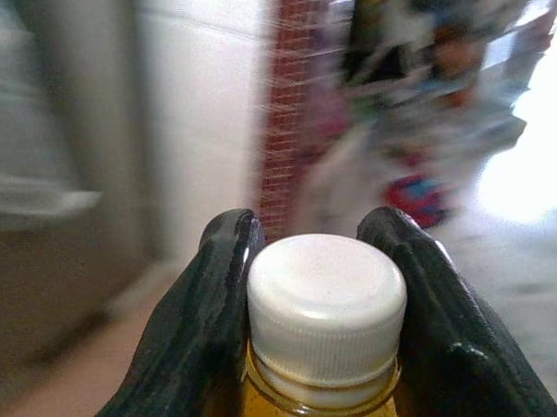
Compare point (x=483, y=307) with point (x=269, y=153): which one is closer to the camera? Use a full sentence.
In the depth comparison of point (x=483, y=307) and point (x=269, y=153), the closer one is point (x=483, y=307).
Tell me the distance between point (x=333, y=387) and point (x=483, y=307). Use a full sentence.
A straight line from point (x=333, y=387) to point (x=483, y=307) would be 28 millimeters long.
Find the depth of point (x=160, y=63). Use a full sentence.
From the lens, point (x=160, y=63) is about 787 millimeters away.
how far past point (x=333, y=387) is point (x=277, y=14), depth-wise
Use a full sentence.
The front-to-back separation from point (x=333, y=387) back to point (x=277, y=14) is 529 millimeters.
